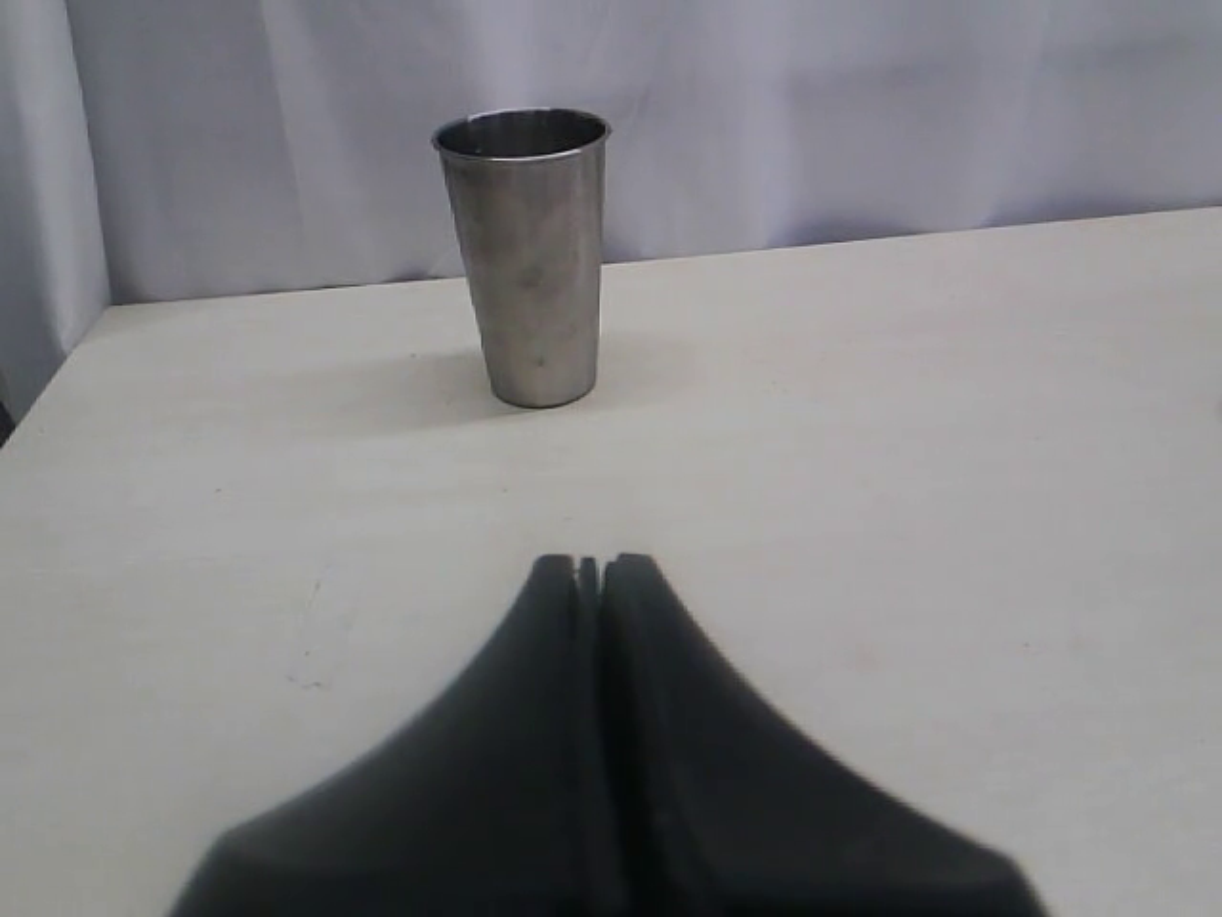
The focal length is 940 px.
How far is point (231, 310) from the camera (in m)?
0.646
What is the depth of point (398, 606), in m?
0.390
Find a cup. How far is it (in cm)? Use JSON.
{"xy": [524, 167], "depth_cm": 43.3}
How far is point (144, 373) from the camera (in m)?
0.575
